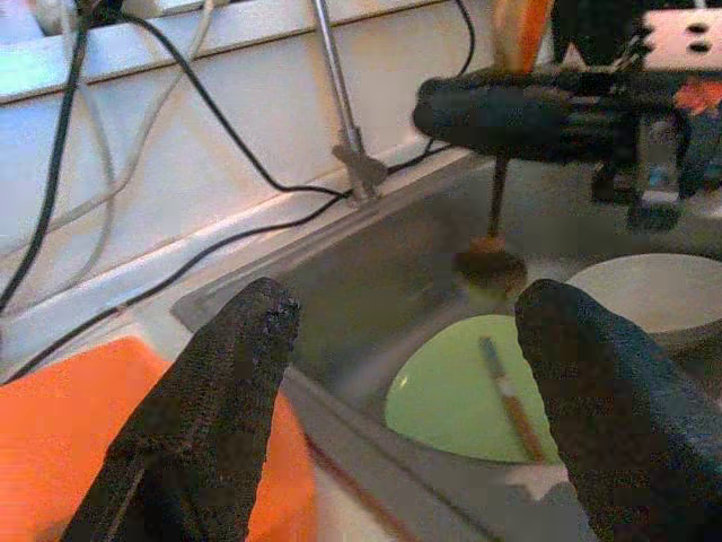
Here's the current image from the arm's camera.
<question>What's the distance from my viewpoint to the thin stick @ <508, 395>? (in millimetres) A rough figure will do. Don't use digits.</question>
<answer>four hundred forty-one millimetres</answer>
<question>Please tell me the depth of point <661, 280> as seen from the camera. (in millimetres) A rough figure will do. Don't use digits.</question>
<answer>four hundred ninety-four millimetres</answer>
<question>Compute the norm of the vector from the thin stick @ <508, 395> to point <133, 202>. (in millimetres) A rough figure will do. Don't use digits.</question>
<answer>four hundred fifteen millimetres</answer>
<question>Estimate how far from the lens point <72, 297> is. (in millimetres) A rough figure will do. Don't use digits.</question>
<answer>four hundred thirty millimetres</answer>
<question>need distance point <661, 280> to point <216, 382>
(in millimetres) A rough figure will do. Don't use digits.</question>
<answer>five hundred forty-nine millimetres</answer>
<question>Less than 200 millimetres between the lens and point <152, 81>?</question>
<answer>no</answer>
